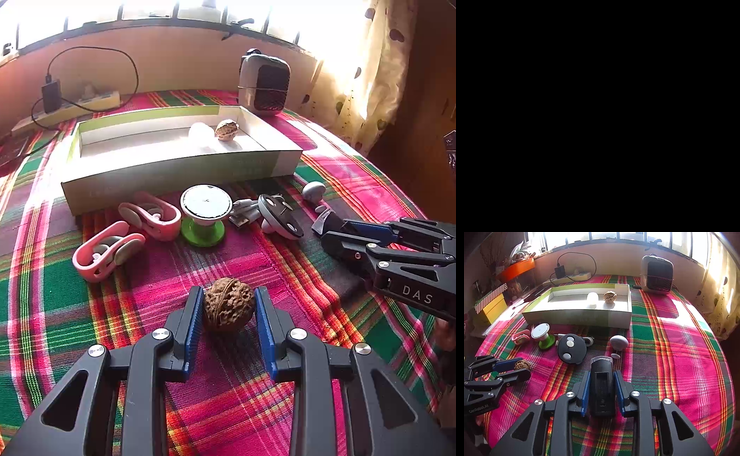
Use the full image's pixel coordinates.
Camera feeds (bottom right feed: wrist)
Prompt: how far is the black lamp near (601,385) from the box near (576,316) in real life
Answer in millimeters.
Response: approximately 130 millimeters

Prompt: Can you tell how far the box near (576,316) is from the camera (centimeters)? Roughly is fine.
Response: approximately 18 centimeters

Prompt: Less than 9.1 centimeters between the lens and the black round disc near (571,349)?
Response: no

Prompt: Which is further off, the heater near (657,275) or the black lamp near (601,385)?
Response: the heater

